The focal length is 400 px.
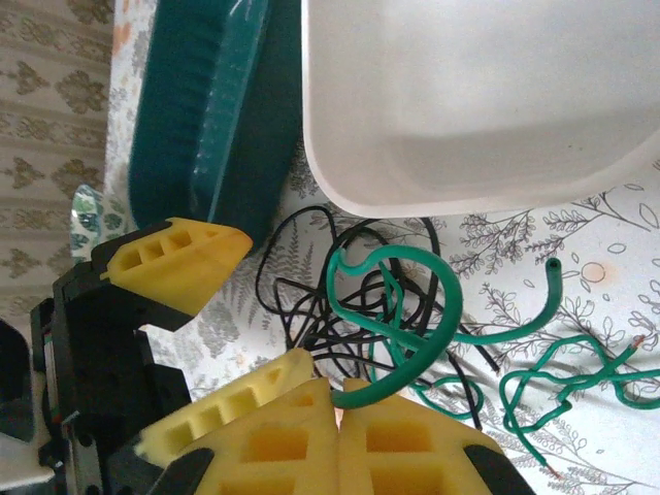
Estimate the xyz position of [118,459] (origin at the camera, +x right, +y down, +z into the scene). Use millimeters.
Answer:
(-75, 74, 139)

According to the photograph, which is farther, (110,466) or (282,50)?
(282,50)

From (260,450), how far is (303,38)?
0.20 meters

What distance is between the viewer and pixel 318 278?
0.30 m

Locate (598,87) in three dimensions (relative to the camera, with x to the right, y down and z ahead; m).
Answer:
(0.116, -0.070, 0.174)

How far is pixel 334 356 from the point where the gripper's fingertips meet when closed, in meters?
0.18

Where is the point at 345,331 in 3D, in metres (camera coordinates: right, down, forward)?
(0.009, 0.058, 0.277)

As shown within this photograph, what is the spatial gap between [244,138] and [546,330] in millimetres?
206

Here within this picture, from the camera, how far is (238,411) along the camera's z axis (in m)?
0.14

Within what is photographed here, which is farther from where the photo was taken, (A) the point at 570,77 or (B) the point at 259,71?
(B) the point at 259,71

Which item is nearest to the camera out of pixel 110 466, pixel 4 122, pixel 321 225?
pixel 110 466

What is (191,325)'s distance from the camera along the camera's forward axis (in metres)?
0.43

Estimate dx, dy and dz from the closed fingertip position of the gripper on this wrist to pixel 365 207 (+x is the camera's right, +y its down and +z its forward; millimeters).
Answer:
(14, -53, 89)

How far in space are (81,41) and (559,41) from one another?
2.358 feet

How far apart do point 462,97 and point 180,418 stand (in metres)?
0.20

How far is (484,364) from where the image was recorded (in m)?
0.21

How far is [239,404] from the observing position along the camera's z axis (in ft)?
0.47

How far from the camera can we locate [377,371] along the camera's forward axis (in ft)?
0.84

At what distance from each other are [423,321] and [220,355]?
0.783 feet

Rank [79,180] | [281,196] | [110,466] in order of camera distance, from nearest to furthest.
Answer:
[110,466], [281,196], [79,180]

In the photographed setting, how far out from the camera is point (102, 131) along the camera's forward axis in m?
0.68

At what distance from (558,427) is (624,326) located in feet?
0.19

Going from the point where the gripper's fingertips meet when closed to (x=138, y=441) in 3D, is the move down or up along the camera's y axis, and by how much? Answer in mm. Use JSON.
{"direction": "down", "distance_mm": 31}

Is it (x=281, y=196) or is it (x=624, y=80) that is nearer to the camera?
(x=624, y=80)

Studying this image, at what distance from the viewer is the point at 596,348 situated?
0.17 metres

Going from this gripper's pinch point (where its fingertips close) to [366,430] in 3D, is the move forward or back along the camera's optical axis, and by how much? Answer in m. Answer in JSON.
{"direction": "back", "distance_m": 0.025}

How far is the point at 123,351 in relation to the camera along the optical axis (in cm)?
18.9
